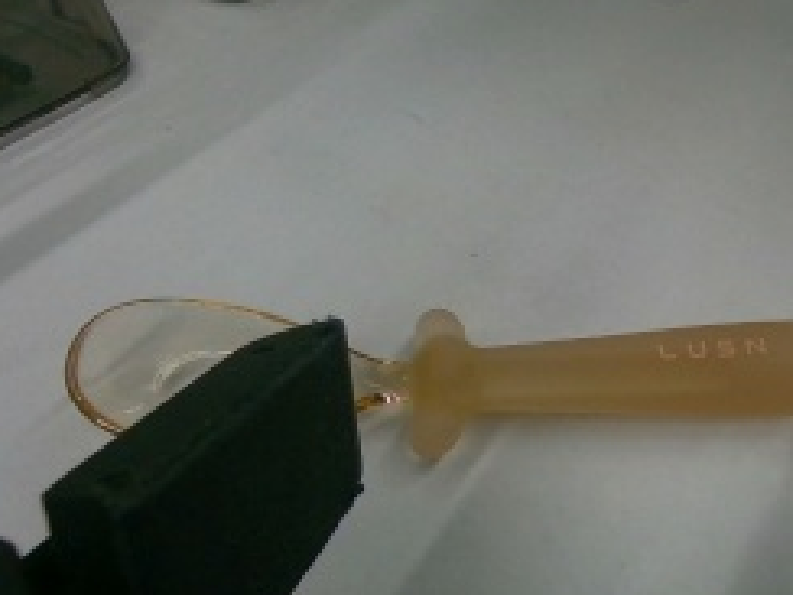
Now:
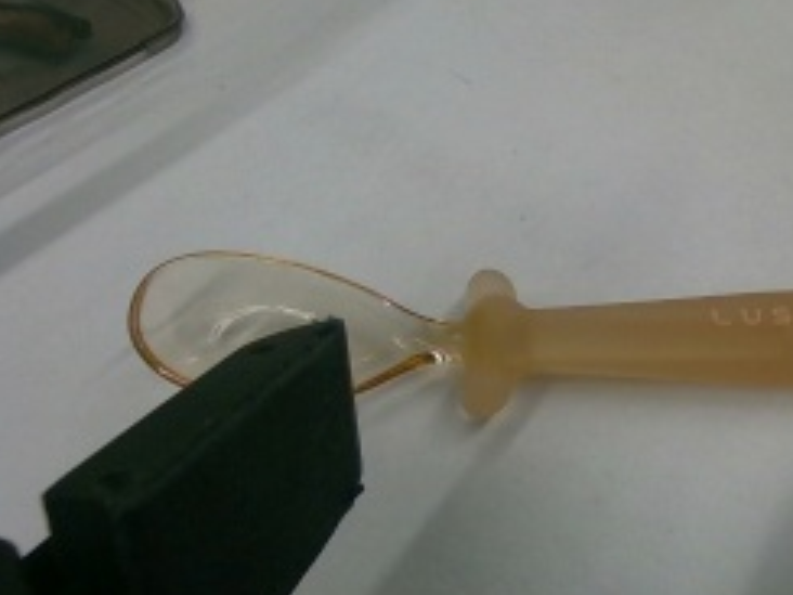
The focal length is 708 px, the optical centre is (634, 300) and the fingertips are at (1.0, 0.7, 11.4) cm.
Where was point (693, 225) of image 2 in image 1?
[643, 259]
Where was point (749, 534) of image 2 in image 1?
[700, 566]
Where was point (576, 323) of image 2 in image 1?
[525, 361]
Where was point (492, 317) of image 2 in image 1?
[441, 356]
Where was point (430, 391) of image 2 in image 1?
[380, 432]
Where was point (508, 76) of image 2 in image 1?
[460, 113]
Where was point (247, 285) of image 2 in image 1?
[192, 330]
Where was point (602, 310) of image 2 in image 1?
[551, 347]
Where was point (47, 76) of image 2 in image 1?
out of view
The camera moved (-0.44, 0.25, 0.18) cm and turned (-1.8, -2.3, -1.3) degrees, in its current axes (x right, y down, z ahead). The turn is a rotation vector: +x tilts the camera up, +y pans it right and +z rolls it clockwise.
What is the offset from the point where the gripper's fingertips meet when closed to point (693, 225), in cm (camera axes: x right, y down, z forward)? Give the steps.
In image 1: (643, 259)
Lens distortion: small
Without the rotation = (643, 259) rotated by (1.8, 2.3, 1.3) degrees = (673, 237)
Shift in x = 673 − 693 = -20 px
Pixels from centre = 673 − 634 = 39 px
Depth = (focal length × move right − pixels from centre × move ahead) ÷ shift = (708 × (-0.44) − 39 × 0.18) ÷ (-20) = (-311.52 − 7.02) ÷ (-20) = -318.54 ÷ (-20) = 15.9 cm
Right of the camera = (x − centre x) × depth ÷ focal length = (693 − 634) × 15.9 ÷ 708 = 1.3 cm
Down from the camera = (y − centre y) × depth ÷ focal length = (225 − 300) × 15.9 ÷ 708 = -1.7 cm
Offset = (right, down, depth) − fingertips = (1.3, -1.7, 15.9) − (1.0, 0.7, 11.4) = (0.3, -2.4, 4.5) cm
Is that point where the fingertips would close? no
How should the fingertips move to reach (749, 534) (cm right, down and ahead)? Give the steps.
In image 1: (700, 566)
Lens distortion: small
Without the rotation = (700, 566) rotated by (1.8, 2.3, 1.3) degrees = (722, 544)
Shift in x = 722 − 749 = -27 px
Pixels from centre = 722 − 634 = 88 px
Depth = (focal length × move right − pixels from centre × move ahead) ÷ shift = (708 × (-0.44) − 88 × 0.18) ÷ (-27) = (-311.52 − 15.84) ÷ (-27) = -327.36 ÷ (-27) = 12.1 cm
Right of the camera = (x − centre x) × depth ÷ focal length = (749 − 634) × 12.1 ÷ 708 = 2.0 cm
Down from the camera = (y − centre y) × depth ÷ focal length = (534 − 300) × 12.1 ÷ 708 = 4.0 cm
Offset = (right, down, depth) − fingertips = (2.0, 4.0, 12.1) − (1.0, 0.7, 11.4) = (1.0, 3.3, 0.7) cm
Is that point where the fingertips would close? no
